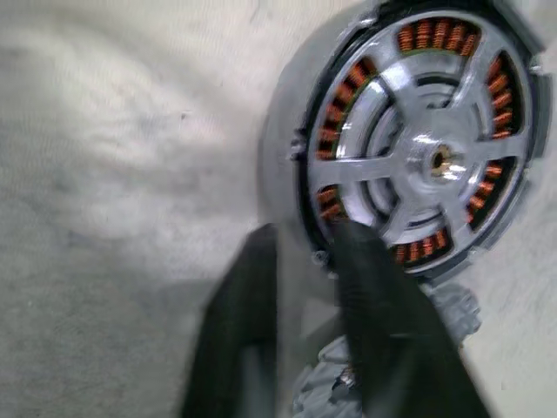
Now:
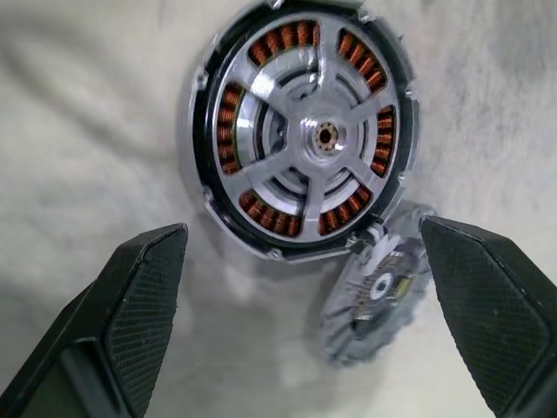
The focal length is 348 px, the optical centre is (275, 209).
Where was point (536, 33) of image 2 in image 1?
out of view
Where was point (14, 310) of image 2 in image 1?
out of view
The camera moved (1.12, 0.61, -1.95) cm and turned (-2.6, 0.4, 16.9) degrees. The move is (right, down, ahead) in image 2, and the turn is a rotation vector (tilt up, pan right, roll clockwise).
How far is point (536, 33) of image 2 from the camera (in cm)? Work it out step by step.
In image 1: out of view, so can't triangulate
Depth by eye: about 19.5 cm
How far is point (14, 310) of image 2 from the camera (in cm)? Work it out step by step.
In image 1: out of view, so can't triangulate
Depth by eye: about 11.0 cm
